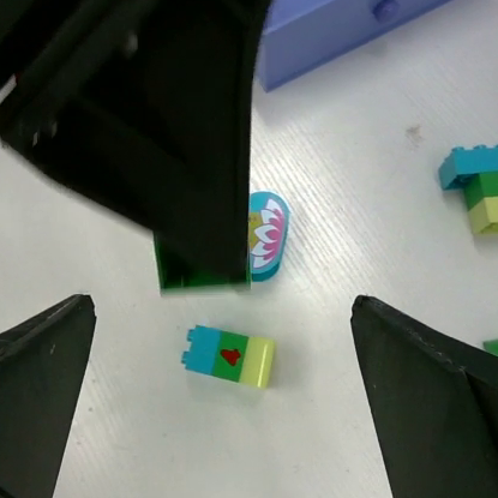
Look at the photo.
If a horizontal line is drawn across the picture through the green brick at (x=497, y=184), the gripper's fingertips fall below it.
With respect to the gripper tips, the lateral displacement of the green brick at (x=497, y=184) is 20cm to the right.
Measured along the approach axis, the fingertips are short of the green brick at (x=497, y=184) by 17cm.
